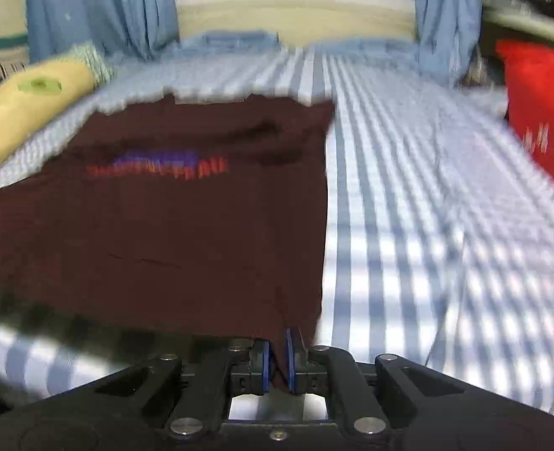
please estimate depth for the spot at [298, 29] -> Roughly 1232 mm from the viewpoint.
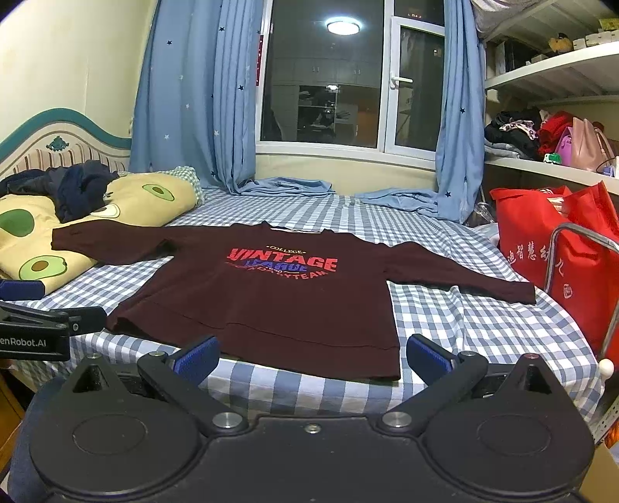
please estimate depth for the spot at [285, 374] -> Roughly 366 mm from the viewpoint.
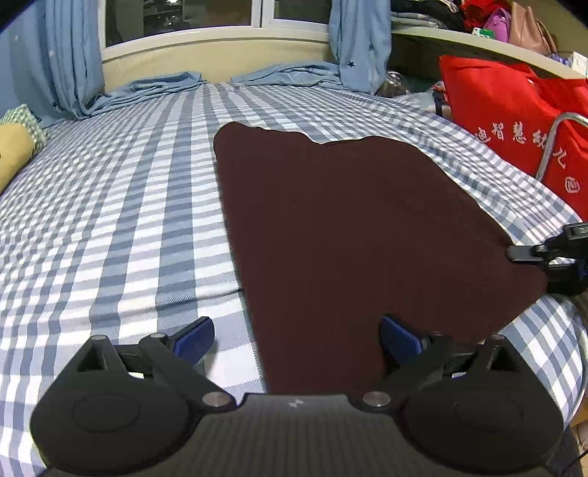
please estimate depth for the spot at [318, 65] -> Roughly 1049 mm from the viewpoint.
